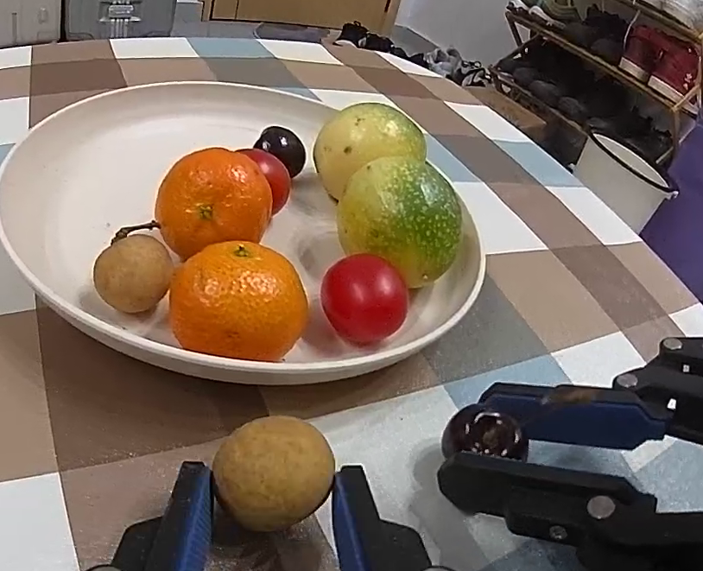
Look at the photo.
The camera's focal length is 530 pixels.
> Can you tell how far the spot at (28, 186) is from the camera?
21.5 cm
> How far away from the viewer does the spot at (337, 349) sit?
21.8 cm
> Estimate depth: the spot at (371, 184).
23.3 cm
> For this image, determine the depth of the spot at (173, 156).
29.0 cm
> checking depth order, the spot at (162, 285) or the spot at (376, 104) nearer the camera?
the spot at (162, 285)
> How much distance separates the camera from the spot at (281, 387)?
19.9 cm
